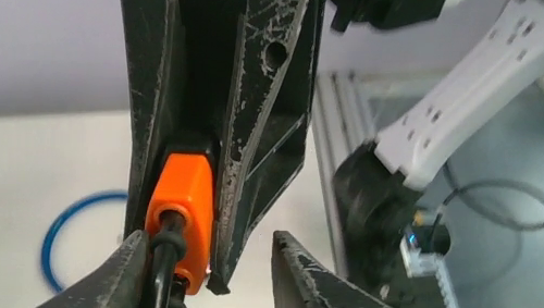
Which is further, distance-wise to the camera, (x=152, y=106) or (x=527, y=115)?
(x=527, y=115)

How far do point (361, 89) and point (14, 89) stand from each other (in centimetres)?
59.6

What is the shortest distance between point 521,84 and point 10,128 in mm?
719

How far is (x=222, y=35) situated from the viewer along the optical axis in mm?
178

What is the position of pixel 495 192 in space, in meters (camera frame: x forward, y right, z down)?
(0.673, 0.303, 0.054)

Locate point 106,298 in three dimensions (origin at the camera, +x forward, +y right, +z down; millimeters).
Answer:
(85, -32, 28)

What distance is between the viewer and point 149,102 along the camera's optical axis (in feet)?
0.53

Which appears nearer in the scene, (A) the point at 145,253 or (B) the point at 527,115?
(A) the point at 145,253

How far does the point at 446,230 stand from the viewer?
62.1cm

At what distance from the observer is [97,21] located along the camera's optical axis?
2.306 feet

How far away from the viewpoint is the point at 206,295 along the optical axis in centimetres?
56.2

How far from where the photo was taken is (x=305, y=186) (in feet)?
2.21

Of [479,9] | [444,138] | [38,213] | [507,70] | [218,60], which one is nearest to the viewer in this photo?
[218,60]

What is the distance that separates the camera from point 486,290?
1.895ft

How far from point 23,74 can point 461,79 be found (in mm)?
669

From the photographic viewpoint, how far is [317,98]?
791 millimetres

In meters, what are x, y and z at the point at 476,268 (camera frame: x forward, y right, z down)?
(0.597, 0.249, 0.142)

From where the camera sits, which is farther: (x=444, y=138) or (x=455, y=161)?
(x=455, y=161)

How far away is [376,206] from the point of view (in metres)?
0.50

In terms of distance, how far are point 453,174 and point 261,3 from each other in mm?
599

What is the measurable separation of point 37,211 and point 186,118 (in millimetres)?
550

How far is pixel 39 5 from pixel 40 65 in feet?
0.37

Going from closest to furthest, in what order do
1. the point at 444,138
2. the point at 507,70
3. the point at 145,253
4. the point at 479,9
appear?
the point at 145,253, the point at 507,70, the point at 444,138, the point at 479,9
